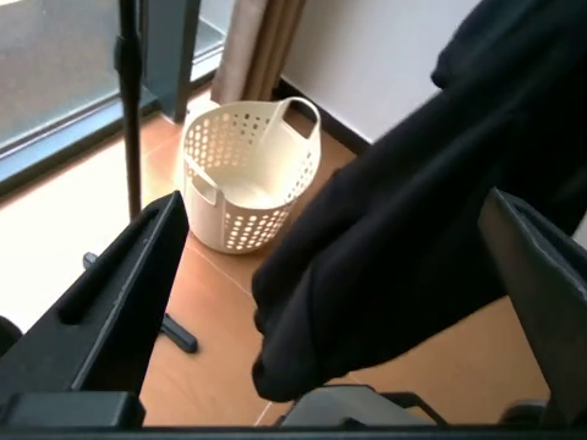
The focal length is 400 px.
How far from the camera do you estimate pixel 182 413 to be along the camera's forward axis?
99.2 cm

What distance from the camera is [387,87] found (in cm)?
141.3

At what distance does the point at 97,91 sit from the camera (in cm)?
128.6

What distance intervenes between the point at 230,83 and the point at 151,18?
319 millimetres

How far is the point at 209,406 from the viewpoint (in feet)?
3.332

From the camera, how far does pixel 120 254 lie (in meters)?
0.116

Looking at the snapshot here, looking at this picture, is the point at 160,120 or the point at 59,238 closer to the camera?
the point at 59,238

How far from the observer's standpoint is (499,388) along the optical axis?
125.2 cm

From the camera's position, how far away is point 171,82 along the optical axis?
132.3cm

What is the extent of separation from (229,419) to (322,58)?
1.243 meters

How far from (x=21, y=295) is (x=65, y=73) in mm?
623

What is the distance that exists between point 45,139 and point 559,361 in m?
1.419

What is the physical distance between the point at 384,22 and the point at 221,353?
3.749 ft

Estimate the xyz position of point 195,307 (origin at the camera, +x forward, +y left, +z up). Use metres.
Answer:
(1.146, 0.279, -0.251)

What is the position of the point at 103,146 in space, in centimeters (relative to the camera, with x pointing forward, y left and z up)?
(135.0, 63.5, 24.9)

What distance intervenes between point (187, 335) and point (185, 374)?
0.325ft

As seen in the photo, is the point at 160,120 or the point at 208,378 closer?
the point at 208,378

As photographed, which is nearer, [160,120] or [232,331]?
[232,331]

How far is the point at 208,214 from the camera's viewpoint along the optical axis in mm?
1093

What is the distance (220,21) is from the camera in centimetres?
151.3

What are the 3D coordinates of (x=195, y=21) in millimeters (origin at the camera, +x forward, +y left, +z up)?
(1179, 289, 588)
